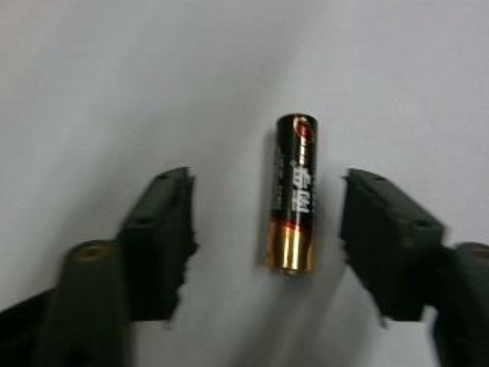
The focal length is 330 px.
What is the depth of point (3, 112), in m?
0.12
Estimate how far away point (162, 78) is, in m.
0.12
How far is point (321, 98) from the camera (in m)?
0.12
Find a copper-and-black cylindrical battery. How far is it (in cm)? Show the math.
Position in the image: (289, 254)
Endpoints: (289, 274), (295, 115)
Size in pixels = sqrt((295 - 289)**2 + (274 - 115)**2) = 159 px
Real size ~ 4.9 cm
Distance from the camera = focal length * real size / size in pixels = 330 * 4.9 / 159 = 10.2 cm
